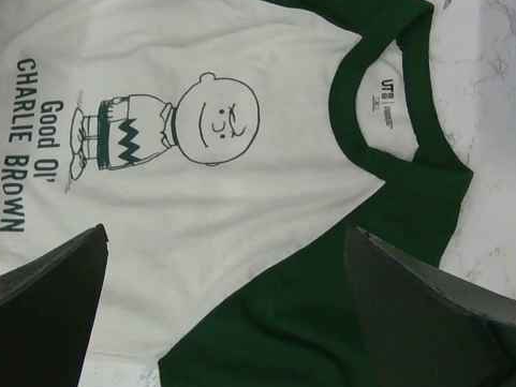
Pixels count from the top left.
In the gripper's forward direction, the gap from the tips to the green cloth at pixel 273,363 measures 3 cm.
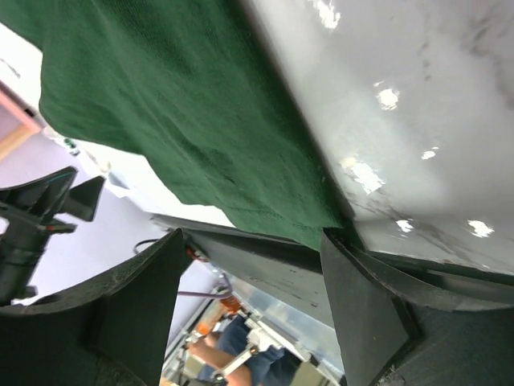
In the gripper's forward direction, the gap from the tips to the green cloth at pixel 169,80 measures 3 cm.
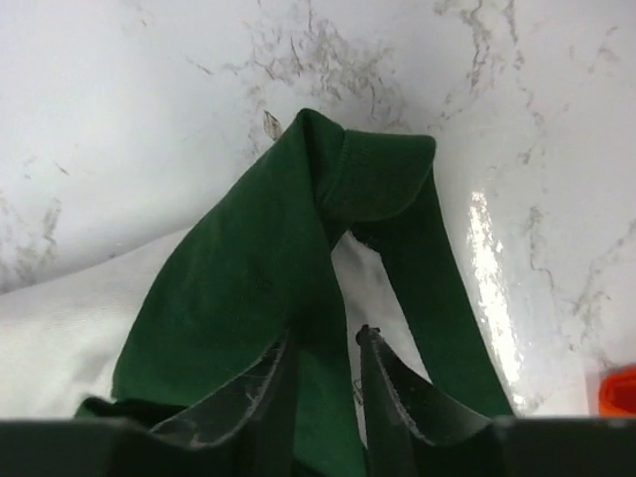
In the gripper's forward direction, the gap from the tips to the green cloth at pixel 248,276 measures 1 cm.
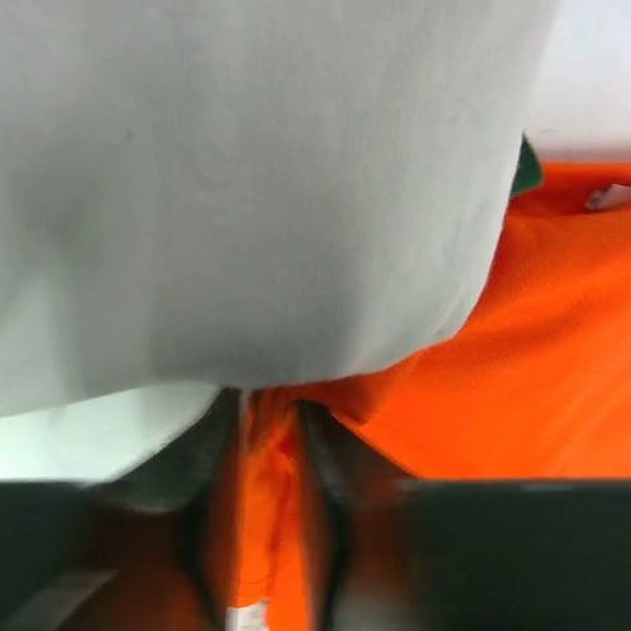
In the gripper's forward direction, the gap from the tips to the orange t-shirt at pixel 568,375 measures 1 cm.
